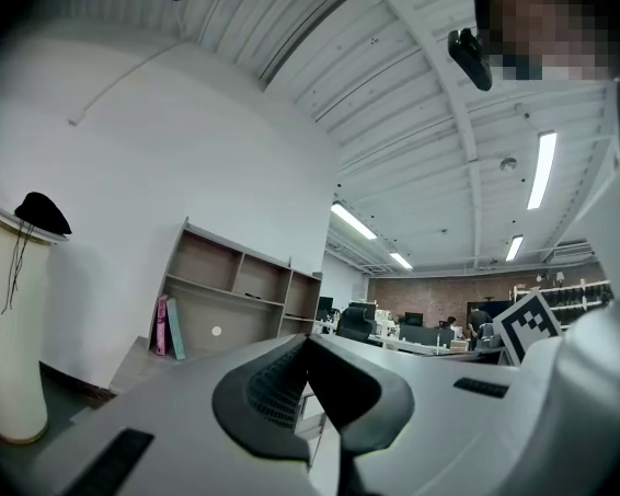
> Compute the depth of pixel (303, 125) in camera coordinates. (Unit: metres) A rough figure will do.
Approx. 1.45 metres
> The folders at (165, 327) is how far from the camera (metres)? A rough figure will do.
Approx. 0.49 metres
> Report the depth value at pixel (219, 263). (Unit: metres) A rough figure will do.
Approx. 0.82 metres
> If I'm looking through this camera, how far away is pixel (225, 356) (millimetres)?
Approx. 70 millimetres
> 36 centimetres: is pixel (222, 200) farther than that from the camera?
Yep
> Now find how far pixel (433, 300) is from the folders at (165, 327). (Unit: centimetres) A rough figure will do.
Approx. 599 centimetres
